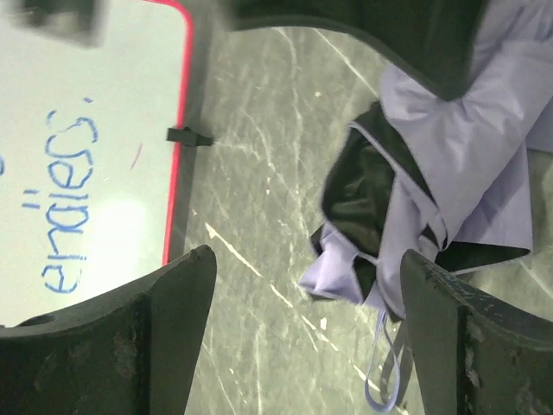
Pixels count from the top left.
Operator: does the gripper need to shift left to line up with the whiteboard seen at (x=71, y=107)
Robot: Yes
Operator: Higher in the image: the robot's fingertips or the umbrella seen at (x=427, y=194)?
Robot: The umbrella seen at (x=427, y=194)
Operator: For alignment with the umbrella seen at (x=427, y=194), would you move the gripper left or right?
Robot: right
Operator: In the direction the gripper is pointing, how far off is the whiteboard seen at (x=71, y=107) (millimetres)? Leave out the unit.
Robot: 221
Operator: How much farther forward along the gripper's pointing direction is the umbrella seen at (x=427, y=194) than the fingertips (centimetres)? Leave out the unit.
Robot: 3.7
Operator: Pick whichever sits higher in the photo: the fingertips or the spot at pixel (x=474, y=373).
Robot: The fingertips
